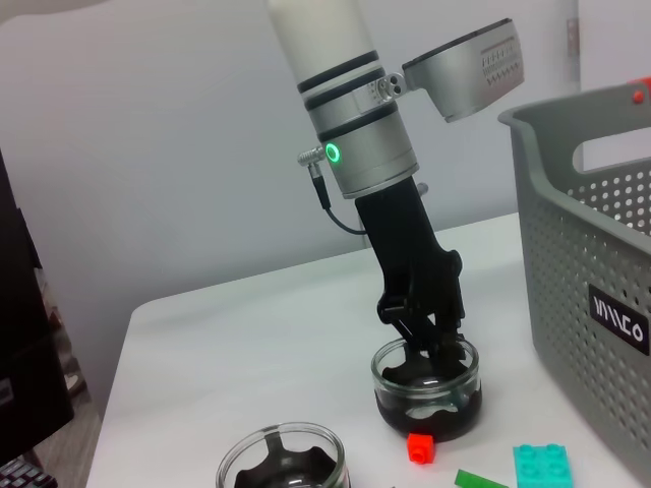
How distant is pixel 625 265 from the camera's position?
319 millimetres

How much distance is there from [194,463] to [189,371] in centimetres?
14.0

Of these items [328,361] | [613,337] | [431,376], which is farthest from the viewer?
[328,361]

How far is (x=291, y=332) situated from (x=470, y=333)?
17.7cm

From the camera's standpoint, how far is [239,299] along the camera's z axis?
2.362ft

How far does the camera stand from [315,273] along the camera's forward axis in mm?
746

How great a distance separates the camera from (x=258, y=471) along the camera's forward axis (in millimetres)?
391

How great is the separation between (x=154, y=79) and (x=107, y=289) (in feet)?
0.879

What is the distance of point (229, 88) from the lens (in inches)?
28.79

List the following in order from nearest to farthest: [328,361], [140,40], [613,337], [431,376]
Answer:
[613,337] < [431,376] < [328,361] < [140,40]

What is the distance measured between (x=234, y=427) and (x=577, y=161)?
573 millimetres

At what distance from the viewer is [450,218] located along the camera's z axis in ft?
2.734

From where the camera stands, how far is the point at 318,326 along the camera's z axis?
24.32 inches

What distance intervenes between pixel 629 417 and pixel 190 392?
35.4 centimetres

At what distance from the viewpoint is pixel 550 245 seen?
40.9 centimetres

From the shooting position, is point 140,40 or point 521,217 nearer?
point 521,217

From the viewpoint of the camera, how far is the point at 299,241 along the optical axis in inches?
31.84

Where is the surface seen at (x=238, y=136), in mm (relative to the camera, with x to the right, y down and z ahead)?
(-113, -134, 752)

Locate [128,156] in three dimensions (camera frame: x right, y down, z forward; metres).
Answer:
(-0.241, -0.108, 0.737)

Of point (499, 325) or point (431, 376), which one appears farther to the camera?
point (499, 325)

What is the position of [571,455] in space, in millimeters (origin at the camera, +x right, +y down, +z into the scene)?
(151, 132, 393)

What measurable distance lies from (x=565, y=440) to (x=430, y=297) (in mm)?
126

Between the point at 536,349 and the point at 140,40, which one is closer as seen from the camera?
the point at 536,349
